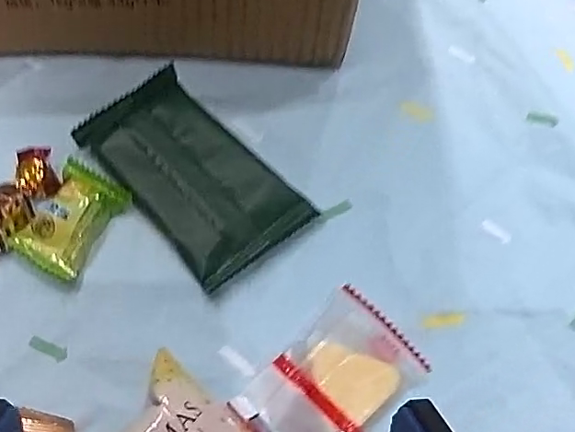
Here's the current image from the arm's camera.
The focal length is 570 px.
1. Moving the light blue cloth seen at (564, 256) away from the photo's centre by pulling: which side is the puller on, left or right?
Right.
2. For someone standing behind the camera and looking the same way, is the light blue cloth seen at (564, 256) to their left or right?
Right.
